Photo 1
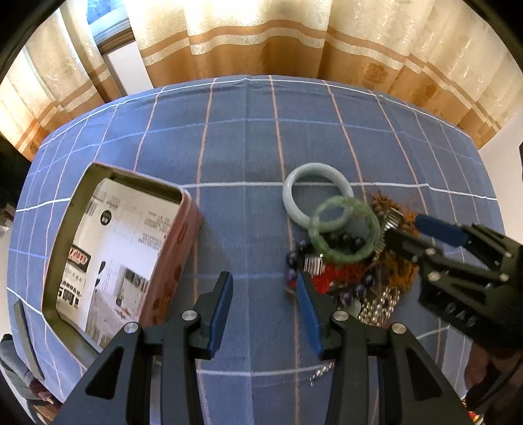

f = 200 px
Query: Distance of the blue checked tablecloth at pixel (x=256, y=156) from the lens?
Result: 0.209 m
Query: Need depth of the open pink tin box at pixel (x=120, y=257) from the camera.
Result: 0.171 m
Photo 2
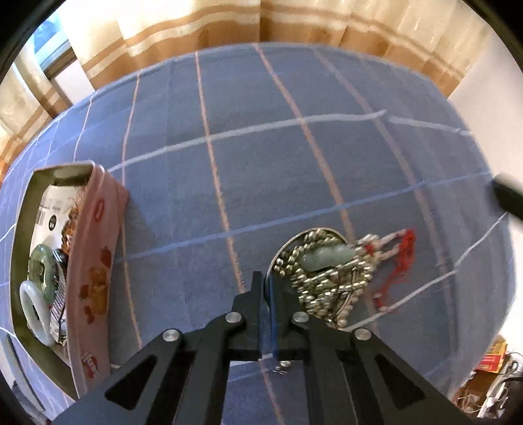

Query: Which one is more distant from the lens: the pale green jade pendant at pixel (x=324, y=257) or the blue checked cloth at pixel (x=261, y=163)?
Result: the blue checked cloth
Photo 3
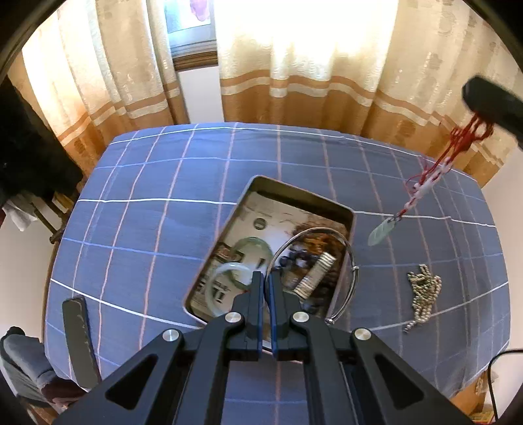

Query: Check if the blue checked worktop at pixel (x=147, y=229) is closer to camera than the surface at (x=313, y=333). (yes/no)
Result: no
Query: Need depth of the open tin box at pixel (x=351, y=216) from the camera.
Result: 0.248 m
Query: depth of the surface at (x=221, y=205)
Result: 0.297 m
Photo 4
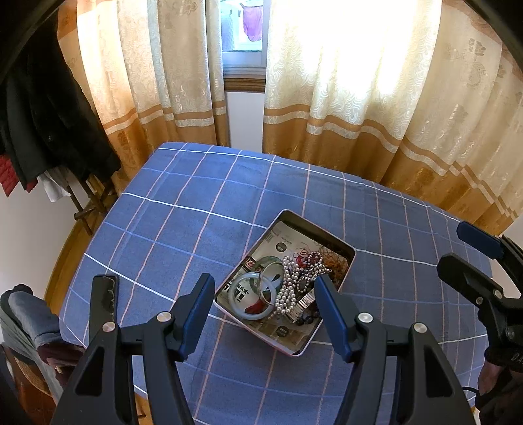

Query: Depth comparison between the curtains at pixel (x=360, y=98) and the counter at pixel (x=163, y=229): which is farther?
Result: the curtains
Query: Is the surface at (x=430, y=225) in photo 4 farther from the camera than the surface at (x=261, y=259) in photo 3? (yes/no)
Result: yes
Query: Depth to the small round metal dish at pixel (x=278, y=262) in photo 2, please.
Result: 0.131 m
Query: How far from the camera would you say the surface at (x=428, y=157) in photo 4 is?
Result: 0.597 m
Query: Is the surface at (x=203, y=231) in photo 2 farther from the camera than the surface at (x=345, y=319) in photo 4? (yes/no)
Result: yes
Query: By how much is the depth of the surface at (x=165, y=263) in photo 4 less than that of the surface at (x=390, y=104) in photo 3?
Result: 0.216 m
